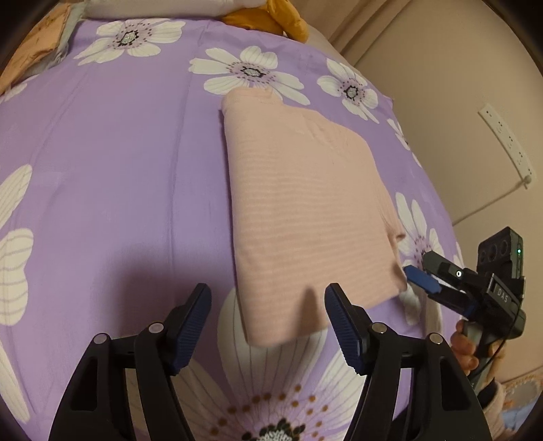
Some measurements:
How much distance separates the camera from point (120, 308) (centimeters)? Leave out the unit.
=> 9.7
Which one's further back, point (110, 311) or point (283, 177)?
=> point (283, 177)
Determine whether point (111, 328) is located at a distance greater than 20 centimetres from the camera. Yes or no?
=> No.
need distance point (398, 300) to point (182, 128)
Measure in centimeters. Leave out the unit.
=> 30.9
